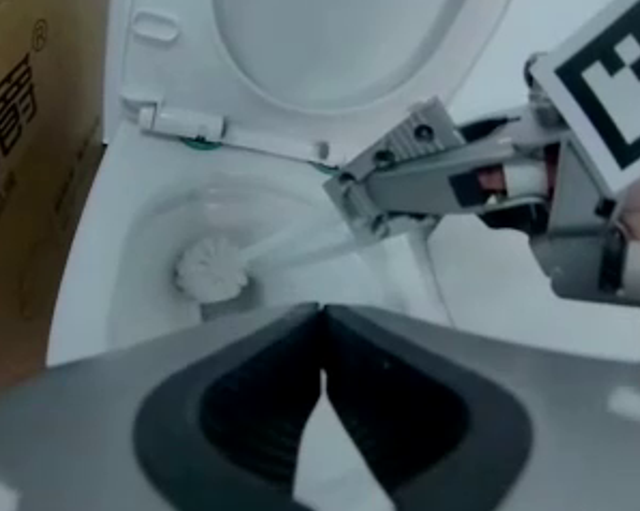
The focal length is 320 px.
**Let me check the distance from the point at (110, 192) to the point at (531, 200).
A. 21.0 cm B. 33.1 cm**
B.

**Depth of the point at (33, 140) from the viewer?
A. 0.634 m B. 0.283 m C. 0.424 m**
B.

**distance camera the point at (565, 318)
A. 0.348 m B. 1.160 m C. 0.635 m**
C.

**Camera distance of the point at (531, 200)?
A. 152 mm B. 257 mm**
A.

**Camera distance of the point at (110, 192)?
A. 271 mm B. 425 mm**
A.

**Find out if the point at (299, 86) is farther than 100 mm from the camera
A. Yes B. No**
A.

